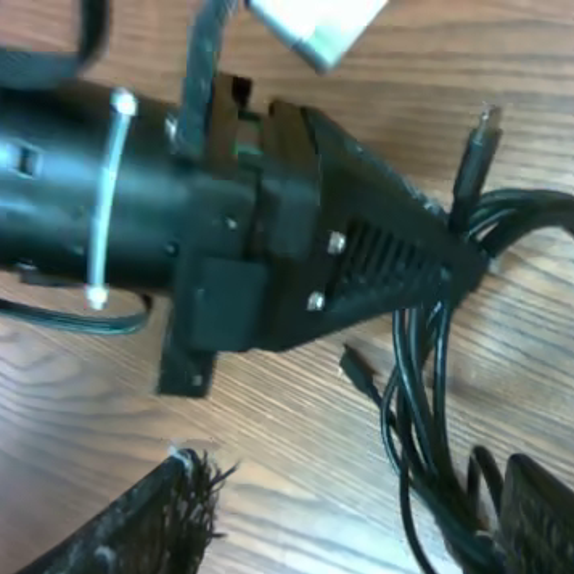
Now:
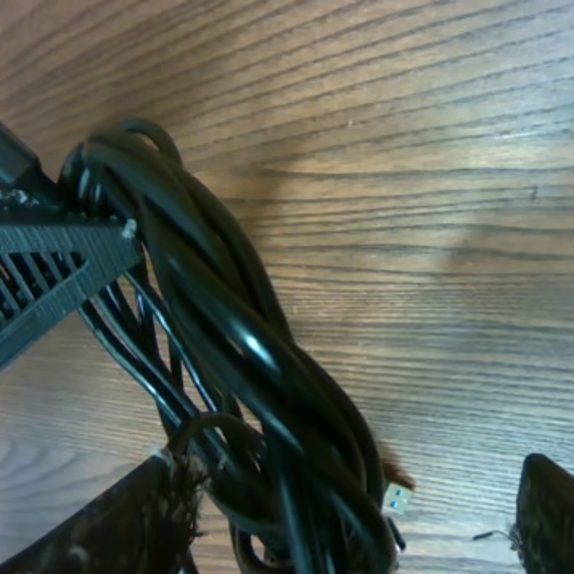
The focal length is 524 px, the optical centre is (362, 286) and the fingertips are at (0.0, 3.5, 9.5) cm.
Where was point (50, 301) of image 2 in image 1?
[410, 293]
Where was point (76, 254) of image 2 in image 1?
[447, 266]
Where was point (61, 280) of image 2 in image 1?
[422, 280]
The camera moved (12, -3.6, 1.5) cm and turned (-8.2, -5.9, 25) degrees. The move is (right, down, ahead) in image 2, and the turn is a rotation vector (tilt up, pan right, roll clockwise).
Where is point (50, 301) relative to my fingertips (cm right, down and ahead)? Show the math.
Match in image 1: (410, 293)
Lens distortion: small
Without the rotation = (410, 293) rotated by (8.2, 5.9, -25) degrees = (446, 186)
Disparity in x = 446 - 50 = 396 px
Pixels from centre = 446 - 362 = 84 px
Depth = (focal length * move right - pixels from centre * move ahead) / disparity = (524 * 12 - 84 * 1.5) / 396 = (6288 - 126) / 396 = 6162 / 396 = 15.6 cm
Right of the camera = (x - centre x) * depth / focal length = (50 - 362) * 15.6 / 524 = -9.3 cm
Down from the camera = (y - centre y) * depth / focal length = (301 - 286) * 15.6 / 524 = 0.4 cm
From the fingertips = (right, down, depth) - fingertips = (-9.3, 0.4, 15.6) - (0.0, 3.5, 9.5) = (-9.3, -3.1, 6.1) cm
If I closed now, would that point be between the fingertips? no
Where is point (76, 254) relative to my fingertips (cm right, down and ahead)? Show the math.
Match in image 1: (447, 266)
Lens distortion: small
Without the rotation = (447, 266) rotated by (8.2, 5.9, -25) degrees = (470, 143)
Disparity in x = 470 - 76 = 394 px
Pixels from centre = 470 - 362 = 108 px
Depth = (focal length * move right - pixels from centre * move ahead) / disparity = (524 * 12 - 108 * 1.5) / 394 = (6288 - 162) / 394 = 6126 / 394 = 15.5 cm
Right of the camera = (x - centre x) * depth / focal length = (76 - 362) * 15.5 / 524 = -8.5 cm
Down from the camera = (y - centre y) * depth / focal length = (254 - 286) * 15.5 / 524 = -0.9 cm
From the fingertips = (right, down, depth) - fingertips = (-8.5, -0.9, 15.5) - (0.0, 3.5, 9.5) = (-8.5, -4.4, 6.0) cm
If I closed now, would that point be between the fingertips? no
